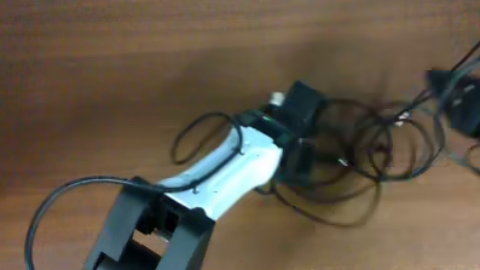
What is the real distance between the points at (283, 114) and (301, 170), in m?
0.138
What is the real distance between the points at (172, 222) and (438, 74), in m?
0.389
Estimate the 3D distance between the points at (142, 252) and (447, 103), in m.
0.407
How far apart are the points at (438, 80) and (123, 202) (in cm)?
42.5
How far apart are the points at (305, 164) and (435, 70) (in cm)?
24.3
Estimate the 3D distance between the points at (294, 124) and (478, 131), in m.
0.228
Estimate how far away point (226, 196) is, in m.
0.549
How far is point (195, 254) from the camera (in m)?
0.482
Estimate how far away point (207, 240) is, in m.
0.489
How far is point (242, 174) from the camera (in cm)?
57.6
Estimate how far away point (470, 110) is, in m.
0.660
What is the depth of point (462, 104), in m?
0.675
